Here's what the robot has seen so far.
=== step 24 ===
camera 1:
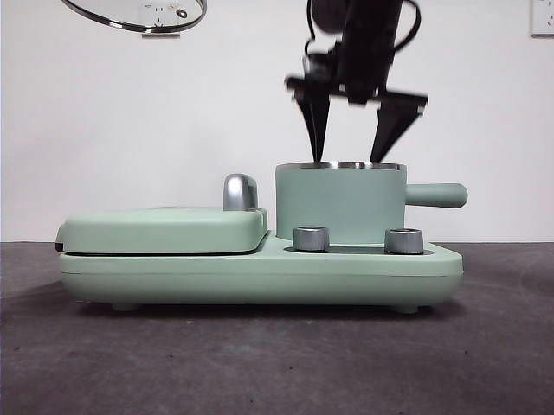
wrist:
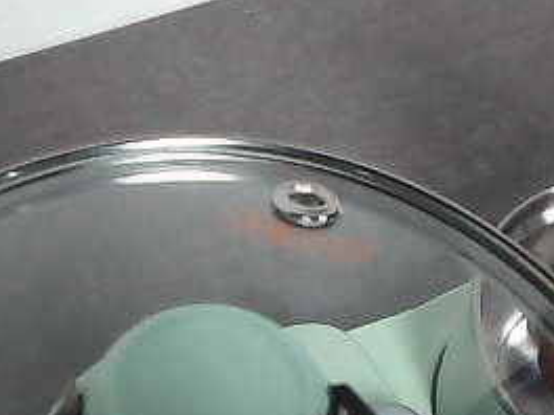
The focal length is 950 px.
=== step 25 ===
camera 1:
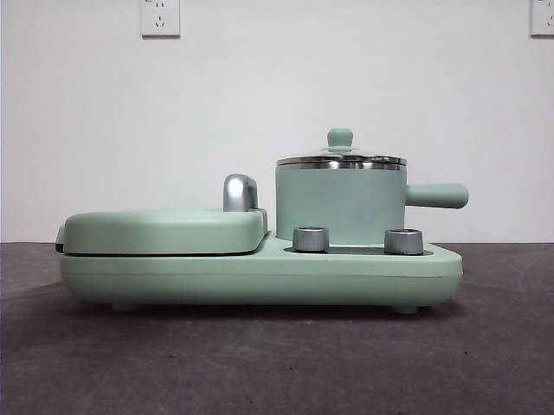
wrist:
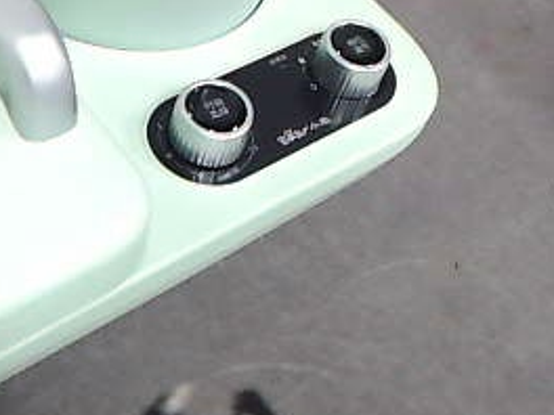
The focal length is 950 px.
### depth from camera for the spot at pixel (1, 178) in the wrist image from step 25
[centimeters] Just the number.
32.9

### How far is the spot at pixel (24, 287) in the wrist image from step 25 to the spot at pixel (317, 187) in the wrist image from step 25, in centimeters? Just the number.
15.1

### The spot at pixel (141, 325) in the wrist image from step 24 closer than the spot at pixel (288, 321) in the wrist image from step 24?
Yes

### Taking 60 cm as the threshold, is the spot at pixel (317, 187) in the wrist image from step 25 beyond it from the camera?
No

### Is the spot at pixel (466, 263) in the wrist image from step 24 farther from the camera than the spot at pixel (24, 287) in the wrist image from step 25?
No

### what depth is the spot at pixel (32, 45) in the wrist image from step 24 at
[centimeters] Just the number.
66.3

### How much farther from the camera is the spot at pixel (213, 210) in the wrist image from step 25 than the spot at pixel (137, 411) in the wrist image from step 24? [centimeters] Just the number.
28.2

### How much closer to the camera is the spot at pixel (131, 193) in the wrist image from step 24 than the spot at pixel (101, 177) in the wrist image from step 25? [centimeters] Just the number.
15.6

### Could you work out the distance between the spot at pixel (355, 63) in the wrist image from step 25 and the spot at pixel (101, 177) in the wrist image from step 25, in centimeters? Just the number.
15.0

